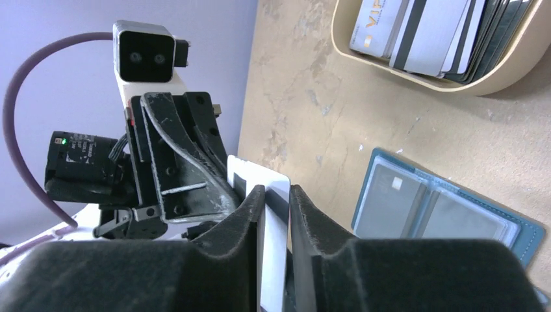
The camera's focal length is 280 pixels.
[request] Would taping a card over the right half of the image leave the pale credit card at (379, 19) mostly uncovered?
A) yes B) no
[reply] B
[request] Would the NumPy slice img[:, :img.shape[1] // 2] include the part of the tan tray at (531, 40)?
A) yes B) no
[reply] B
